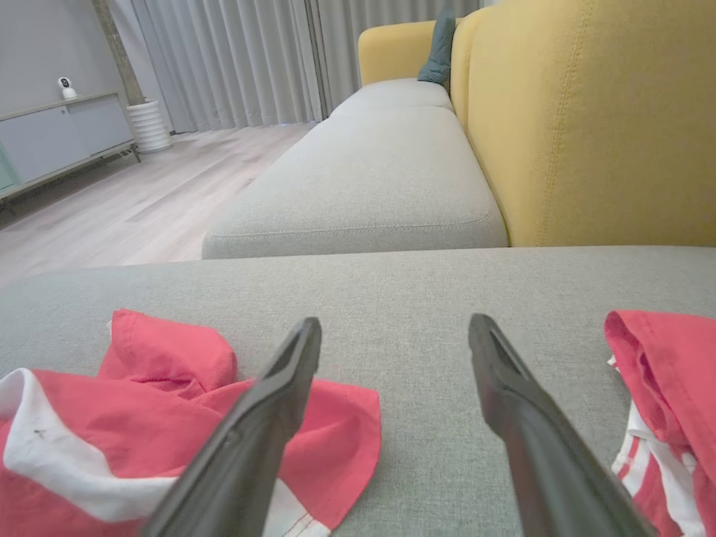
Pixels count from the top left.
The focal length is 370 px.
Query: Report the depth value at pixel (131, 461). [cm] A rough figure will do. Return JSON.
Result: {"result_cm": 19}
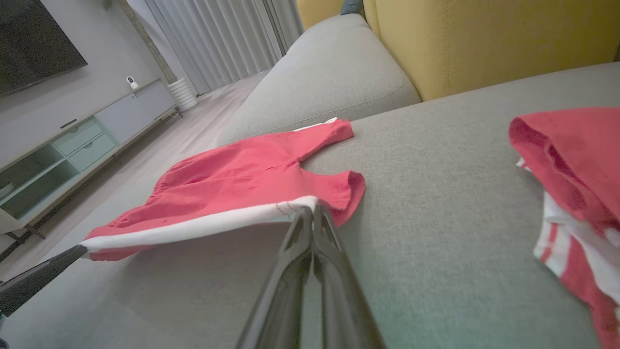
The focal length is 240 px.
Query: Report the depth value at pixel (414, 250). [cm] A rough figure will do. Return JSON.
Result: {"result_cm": 17}
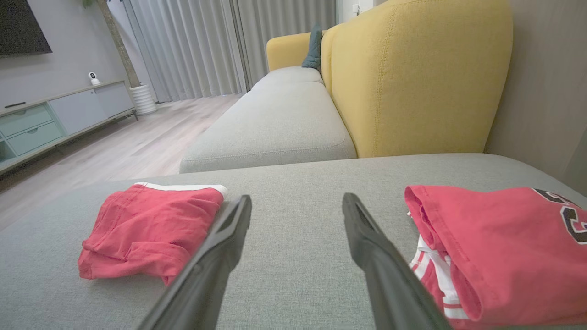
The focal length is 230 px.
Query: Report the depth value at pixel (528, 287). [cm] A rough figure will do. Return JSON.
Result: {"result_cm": 17}
